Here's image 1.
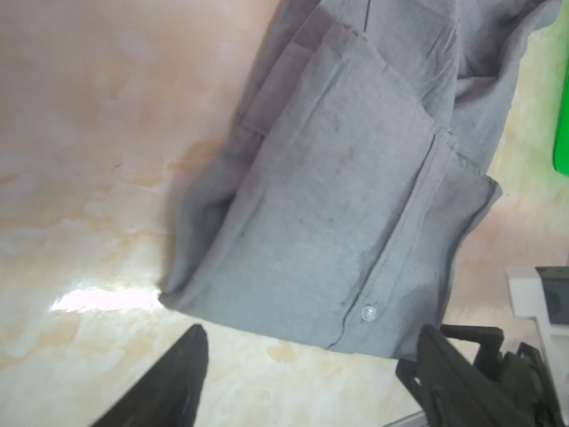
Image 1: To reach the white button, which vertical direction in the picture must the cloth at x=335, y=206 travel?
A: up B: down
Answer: B
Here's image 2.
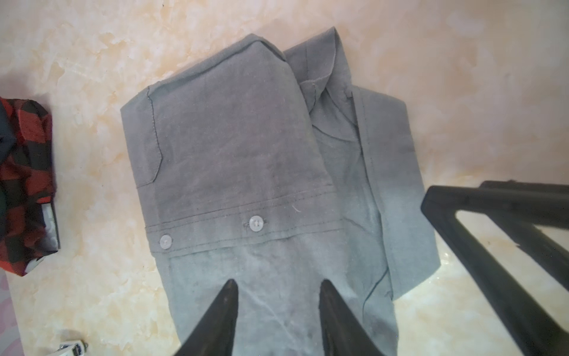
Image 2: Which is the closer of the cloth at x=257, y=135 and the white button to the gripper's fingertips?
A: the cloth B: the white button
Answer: B
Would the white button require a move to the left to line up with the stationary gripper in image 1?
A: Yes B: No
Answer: A
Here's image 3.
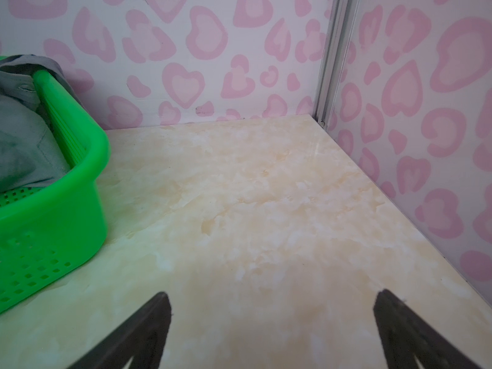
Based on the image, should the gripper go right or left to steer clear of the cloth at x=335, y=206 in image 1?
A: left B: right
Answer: A
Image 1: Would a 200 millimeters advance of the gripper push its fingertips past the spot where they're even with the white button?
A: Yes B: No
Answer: A
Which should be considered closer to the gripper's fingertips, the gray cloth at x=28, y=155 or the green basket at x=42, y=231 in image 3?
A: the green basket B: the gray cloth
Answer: A
